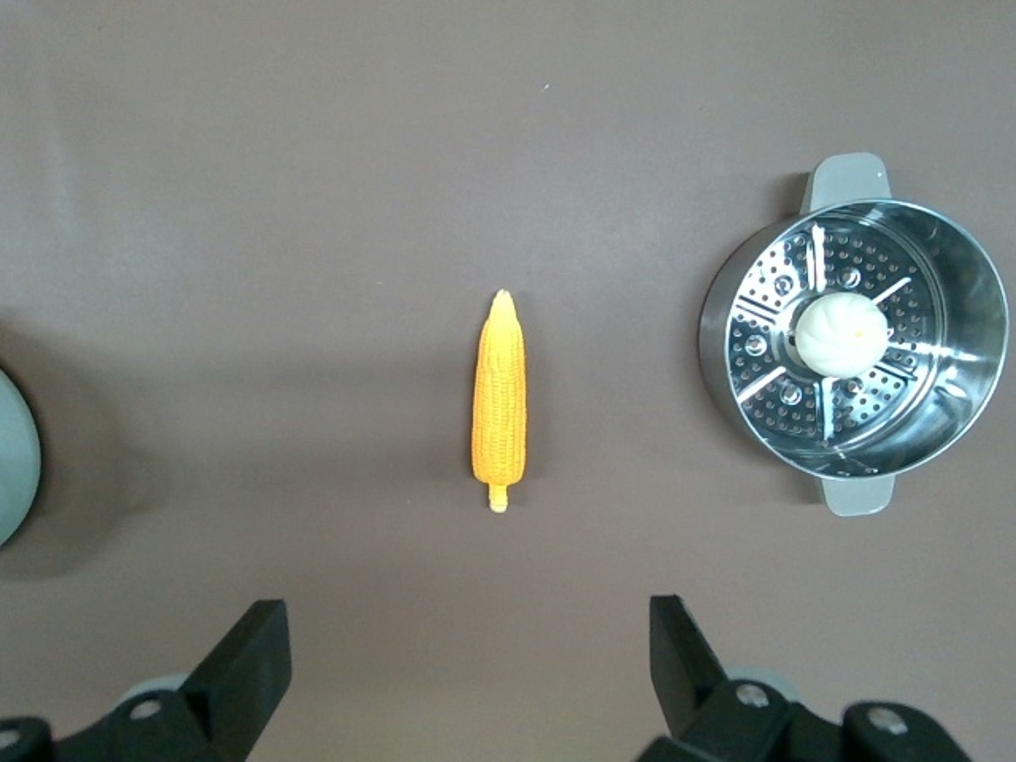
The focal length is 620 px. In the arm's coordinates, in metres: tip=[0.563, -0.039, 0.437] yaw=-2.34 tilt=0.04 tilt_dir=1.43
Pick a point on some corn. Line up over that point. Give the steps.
Corn: pixel (499, 397)
Going straight down, the gripper lands at: (509, 390)
Gap right in the picture ≈ -0.009 m
Gap up in the picture ≈ -0.006 m
Picture right, in the arm's axes = (cos(yaw), sin(yaw)) = (cos(-2.34), sin(-2.34)) = (-0.696, -0.718)
Picture up, in the arm's axes = (-sin(yaw), cos(yaw)) = (0.718, -0.696)
Move = gap right · picture right + gap up · picture up = -0.009 · (-0.696, -0.718) + (-0.006) · (0.718, -0.696) = (0.002, 0.011) m
New position = tip + move = (0.563, -0.039) + (0.002, 0.011) = (0.565, -0.028) m
Length of the move = √(0.002² + 0.011²) = 0.011 m
Lined up before moving (within 0.02 m)? 0.011 < 0.02, so yes
